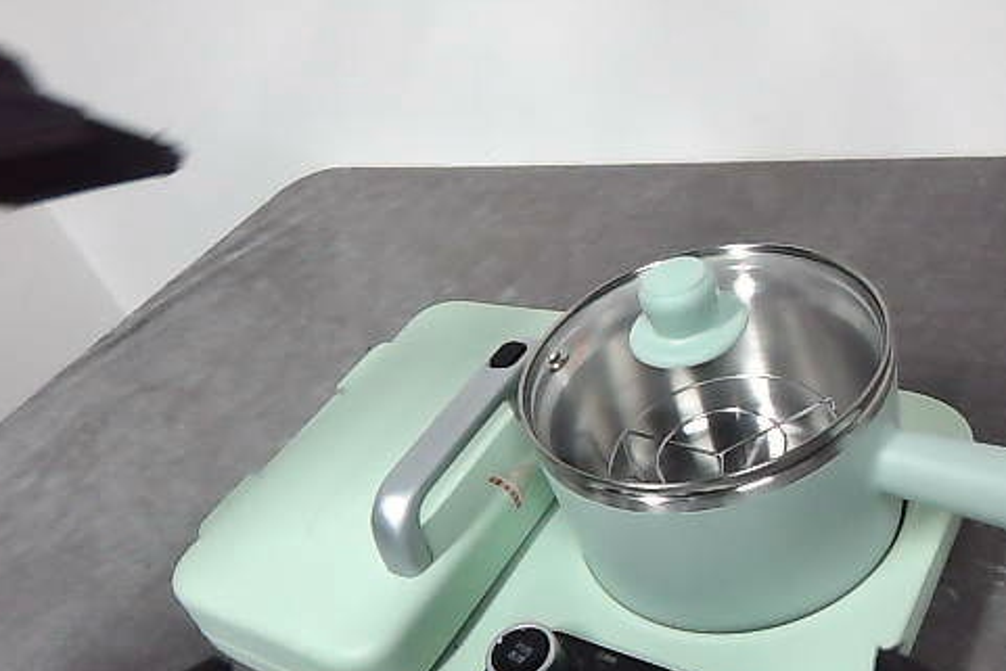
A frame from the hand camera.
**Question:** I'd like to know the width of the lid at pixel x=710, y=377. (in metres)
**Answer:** I'd say 0.100 metres.

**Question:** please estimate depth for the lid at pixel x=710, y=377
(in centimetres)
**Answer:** About 39.9 centimetres.

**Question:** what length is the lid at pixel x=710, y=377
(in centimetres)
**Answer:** close to 15.0 centimetres

